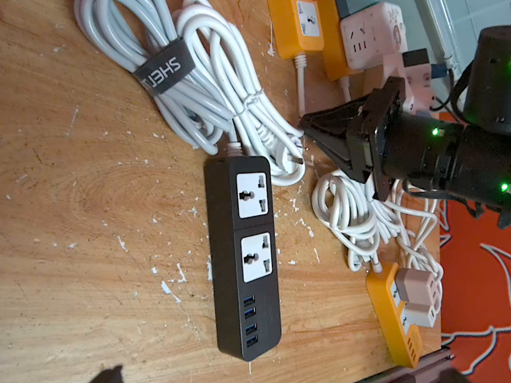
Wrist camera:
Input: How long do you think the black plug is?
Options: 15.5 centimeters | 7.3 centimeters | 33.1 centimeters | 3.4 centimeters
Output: 15.5 centimeters
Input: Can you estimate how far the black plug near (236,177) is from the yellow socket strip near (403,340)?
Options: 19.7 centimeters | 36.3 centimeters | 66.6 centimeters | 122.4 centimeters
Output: 36.3 centimeters
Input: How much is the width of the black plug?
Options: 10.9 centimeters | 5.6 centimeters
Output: 5.6 centimeters
